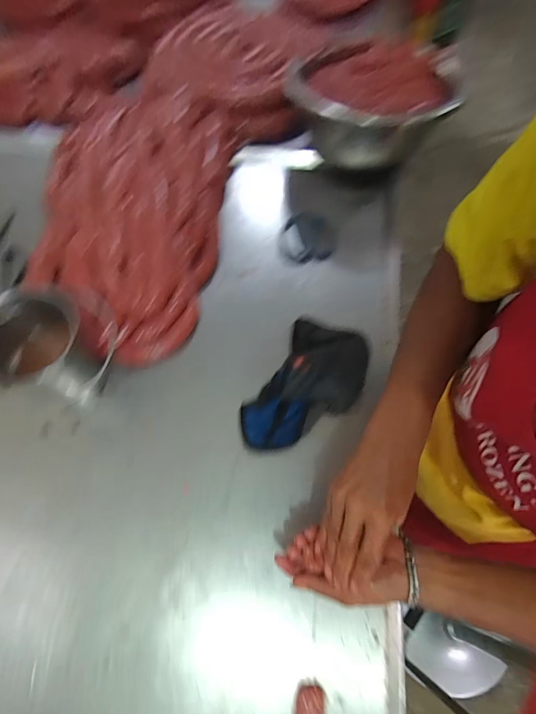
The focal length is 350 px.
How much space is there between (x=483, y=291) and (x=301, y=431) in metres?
0.26

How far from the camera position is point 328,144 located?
682 millimetres

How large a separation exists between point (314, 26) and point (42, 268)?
76.8cm

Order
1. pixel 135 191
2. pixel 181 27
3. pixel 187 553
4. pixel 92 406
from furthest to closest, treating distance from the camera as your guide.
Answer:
pixel 181 27 → pixel 135 191 → pixel 92 406 → pixel 187 553

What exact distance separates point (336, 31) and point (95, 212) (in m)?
0.69

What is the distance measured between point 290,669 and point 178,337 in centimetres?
47.4

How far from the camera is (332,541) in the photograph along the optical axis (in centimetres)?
33.4

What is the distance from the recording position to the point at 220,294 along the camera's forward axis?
0.59 meters

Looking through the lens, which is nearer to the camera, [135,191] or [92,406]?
[92,406]

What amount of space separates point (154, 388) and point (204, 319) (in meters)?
0.14

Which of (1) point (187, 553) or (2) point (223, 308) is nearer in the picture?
(1) point (187, 553)

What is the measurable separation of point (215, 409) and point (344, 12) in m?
0.96

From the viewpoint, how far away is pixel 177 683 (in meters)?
0.36

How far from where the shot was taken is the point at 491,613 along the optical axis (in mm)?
309

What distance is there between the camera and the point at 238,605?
413mm

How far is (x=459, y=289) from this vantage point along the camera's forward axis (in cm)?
37.6

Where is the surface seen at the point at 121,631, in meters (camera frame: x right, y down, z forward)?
(-0.189, 0.355, 0.382)

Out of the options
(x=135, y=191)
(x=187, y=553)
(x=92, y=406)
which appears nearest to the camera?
(x=187, y=553)

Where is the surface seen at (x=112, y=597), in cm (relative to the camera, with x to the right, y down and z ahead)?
(-20.8, 32.4, 40.2)

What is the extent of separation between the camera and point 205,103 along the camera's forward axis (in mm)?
669

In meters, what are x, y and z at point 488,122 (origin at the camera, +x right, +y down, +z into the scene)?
(0.912, -0.946, 1.754)

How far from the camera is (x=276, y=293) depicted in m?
0.62
